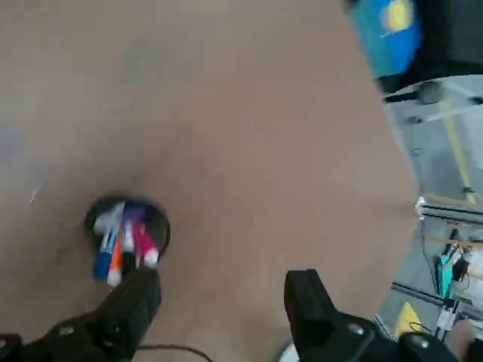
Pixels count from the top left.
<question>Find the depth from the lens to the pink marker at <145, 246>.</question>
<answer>0.321 metres</answer>
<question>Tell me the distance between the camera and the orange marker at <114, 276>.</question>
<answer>0.307 metres</answer>
